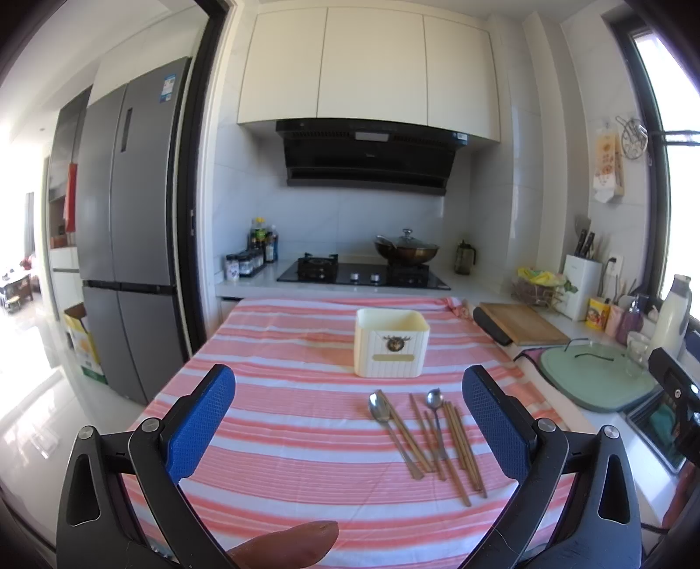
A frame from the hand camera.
**Question:** Depth to point (239,442), please. (Unit: meters)
**Answer:** Around 0.375 m.

**Question:** Depth to point (279,203), please. (Unit: meters)
**Answer:** Around 1.476 m.

**Question:** Depth to point (464,188), please. (Unit: meters)
**Answer:** Around 1.425 m.

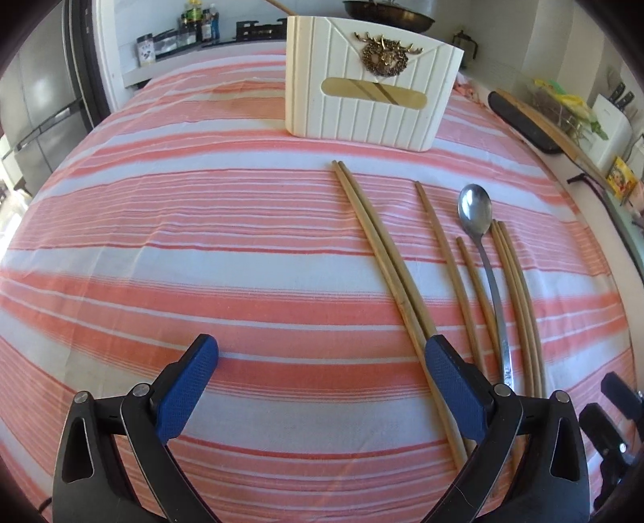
**Question:** Depth to point (194,157), please. (Unit: meters)
**Answer:** Around 0.193 m.

**Question:** Depth to point (179,254), please. (Unit: meters)
**Answer:** Around 0.137 m.

**Question:** Depth to point (473,354), please. (Unit: meters)
**Answer:** Around 0.114 m.

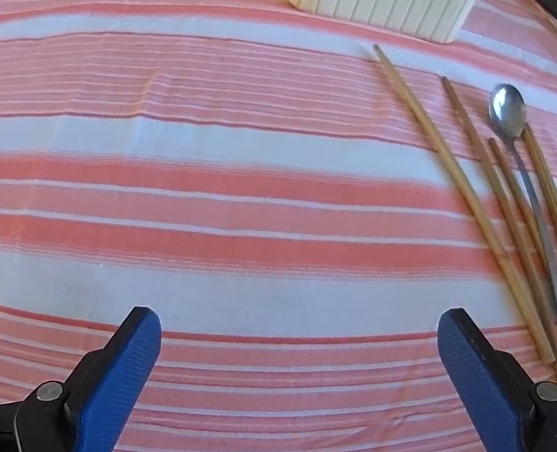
**Question:** Depth to point (123,164), please. (Unit: meters)
**Answer:** Around 0.166 m.

**Question:** Depth to point (382,378), please. (Unit: meters)
**Answer:** Around 0.136 m.

**Question:** Depth to point (503,285), please. (Unit: meters)
**Answer:** Around 0.167 m.

